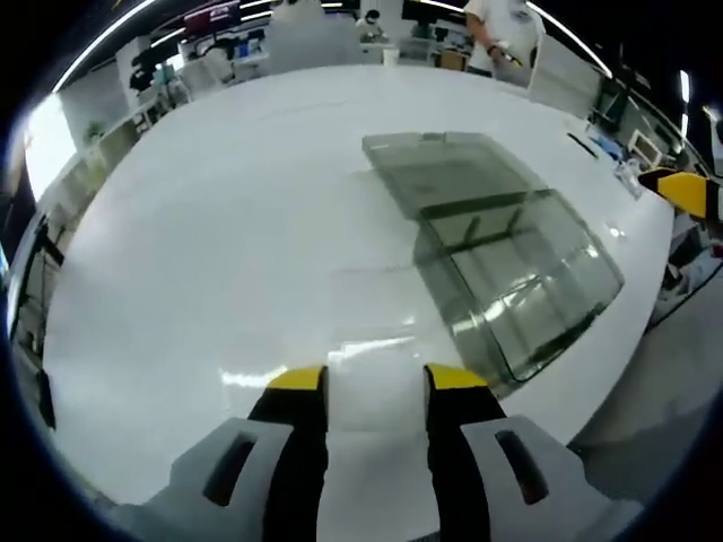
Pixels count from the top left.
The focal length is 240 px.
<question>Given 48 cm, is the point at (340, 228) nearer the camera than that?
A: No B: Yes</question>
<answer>B</answer>
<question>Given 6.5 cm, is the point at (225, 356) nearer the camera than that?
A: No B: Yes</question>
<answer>A</answer>
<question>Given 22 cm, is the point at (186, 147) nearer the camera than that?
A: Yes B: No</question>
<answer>B</answer>
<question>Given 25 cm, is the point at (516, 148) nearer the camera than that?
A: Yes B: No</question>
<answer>B</answer>
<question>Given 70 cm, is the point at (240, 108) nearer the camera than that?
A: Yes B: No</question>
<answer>A</answer>
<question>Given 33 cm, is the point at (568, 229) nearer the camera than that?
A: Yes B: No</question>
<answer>A</answer>
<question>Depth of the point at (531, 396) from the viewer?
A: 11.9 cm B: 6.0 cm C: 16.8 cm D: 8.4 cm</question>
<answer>A</answer>
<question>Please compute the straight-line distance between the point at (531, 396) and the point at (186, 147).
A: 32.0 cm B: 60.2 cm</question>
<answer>B</answer>
